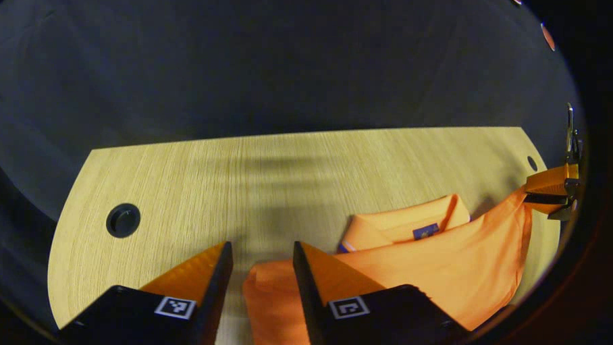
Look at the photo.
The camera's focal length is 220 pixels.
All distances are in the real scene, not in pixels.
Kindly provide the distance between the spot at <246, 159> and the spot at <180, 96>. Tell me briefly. Estimated: 0.142 m.
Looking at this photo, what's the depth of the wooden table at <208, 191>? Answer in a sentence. The camera is 0.260 m from the wooden table at <208, 191>.
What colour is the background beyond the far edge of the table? Dark grey to black
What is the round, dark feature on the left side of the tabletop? A round hole or grommet
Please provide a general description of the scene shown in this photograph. A wrist or hand-held camera looks down at a light wooden table on which an orange collared garment lies partly spread out. Two gripper fingers bearing square printed markers extend from the bottom edge, and another gripper at the right appears to hold part of the garment. The area beyond the table is dark.
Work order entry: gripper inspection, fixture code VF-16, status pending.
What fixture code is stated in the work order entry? VF-16
